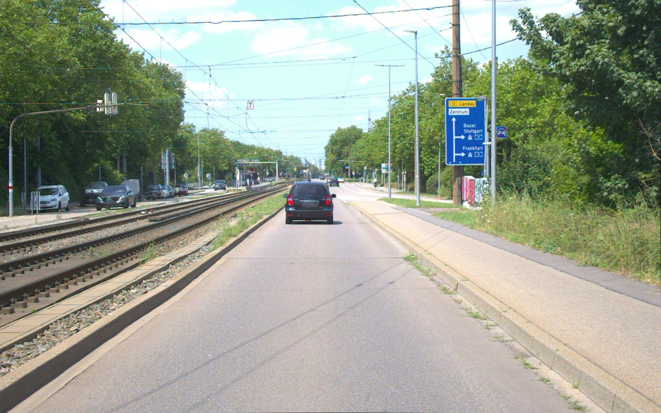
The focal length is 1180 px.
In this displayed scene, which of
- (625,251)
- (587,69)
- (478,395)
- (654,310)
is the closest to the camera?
(478,395)

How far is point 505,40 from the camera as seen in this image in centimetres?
3175

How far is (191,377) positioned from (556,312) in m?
4.85

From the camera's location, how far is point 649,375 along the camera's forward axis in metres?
8.58

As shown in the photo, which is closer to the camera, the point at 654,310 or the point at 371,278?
the point at 654,310

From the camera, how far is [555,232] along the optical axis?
75.1ft

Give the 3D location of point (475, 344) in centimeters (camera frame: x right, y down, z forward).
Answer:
(143, 137, 1145)

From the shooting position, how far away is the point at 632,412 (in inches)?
299

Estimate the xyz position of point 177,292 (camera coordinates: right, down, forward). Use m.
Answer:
(-2.06, 1.22, 16.15)

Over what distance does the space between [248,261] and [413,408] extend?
14809 mm

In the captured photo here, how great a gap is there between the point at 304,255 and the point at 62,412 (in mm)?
16363

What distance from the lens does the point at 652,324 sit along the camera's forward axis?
1137cm

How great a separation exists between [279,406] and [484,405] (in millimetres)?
1455

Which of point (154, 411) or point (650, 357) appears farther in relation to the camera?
point (650, 357)

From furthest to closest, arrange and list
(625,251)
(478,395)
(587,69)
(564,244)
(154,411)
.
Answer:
(564,244) → (587,69) → (625,251) → (478,395) → (154,411)

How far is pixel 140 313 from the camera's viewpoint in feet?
43.1

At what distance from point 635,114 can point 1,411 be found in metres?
14.3

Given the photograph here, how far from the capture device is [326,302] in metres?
15.3

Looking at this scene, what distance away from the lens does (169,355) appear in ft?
34.9

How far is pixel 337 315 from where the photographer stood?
1390 cm

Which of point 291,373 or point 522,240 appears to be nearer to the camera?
point 291,373

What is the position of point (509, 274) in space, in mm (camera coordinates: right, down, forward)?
(2661, 1053, 17338)

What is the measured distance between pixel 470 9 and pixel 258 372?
171 feet
